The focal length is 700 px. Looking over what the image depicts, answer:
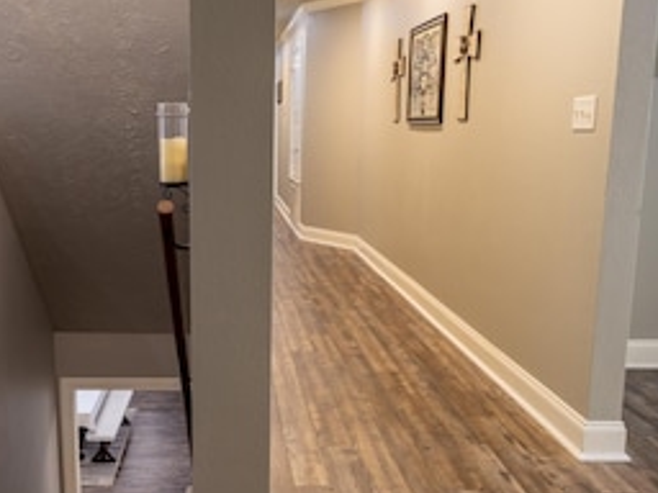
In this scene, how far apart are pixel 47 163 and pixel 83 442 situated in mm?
4952

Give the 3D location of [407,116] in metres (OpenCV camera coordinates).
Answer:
(0.46, -0.84, 4.78)

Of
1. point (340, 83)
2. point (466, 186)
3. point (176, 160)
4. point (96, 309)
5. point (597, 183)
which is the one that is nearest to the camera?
point (176, 160)

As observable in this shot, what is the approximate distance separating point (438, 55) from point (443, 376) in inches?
71.9

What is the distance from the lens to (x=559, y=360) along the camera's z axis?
9.57 ft

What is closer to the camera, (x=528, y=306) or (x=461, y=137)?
(x=528, y=306)

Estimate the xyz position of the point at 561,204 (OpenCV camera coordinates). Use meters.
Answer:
(0.84, -0.16, 2.89)

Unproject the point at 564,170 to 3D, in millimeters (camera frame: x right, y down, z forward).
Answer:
(840, -282, 2864)

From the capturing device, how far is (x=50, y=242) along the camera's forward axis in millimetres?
4025

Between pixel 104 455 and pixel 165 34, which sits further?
pixel 104 455

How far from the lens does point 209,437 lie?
180 cm

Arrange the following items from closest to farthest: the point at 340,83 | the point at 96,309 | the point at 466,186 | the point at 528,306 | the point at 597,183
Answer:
the point at 597,183, the point at 528,306, the point at 466,186, the point at 96,309, the point at 340,83

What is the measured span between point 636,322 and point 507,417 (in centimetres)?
121

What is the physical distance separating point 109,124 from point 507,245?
192 cm

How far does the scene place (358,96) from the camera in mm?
6134

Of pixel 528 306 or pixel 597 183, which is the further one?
pixel 528 306

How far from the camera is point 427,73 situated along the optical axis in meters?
4.37

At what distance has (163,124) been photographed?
2059 millimetres

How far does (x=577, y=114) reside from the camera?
9.07ft

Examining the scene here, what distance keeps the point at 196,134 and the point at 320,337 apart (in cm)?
249

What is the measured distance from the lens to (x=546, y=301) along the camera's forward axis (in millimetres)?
3013

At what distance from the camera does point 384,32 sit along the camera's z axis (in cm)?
546

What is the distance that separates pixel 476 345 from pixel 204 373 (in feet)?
7.18
